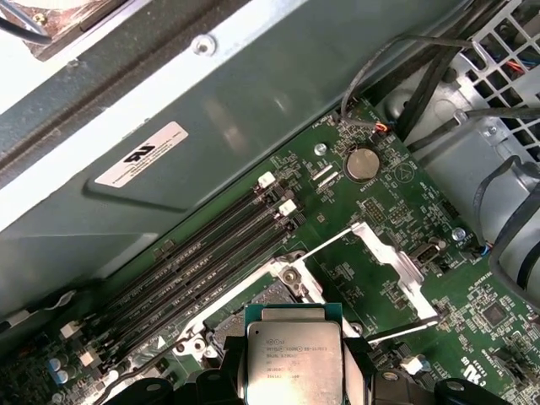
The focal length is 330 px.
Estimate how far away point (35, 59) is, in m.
0.244
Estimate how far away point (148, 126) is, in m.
0.091
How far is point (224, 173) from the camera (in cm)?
19.1
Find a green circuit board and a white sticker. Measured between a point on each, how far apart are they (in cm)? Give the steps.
Green circuit board: pixel (402, 204), depth ≈ 20.9 cm
White sticker: pixel (136, 162), depth ≈ 10.6 cm
Difference across the image ≈ 12.6 cm
Depth difference = 20.9 - 10.6 = 10.3 cm
Total distance = √(difference across the image² + depth difference²) = √(12.6² + 10.3²) = 16.3 cm
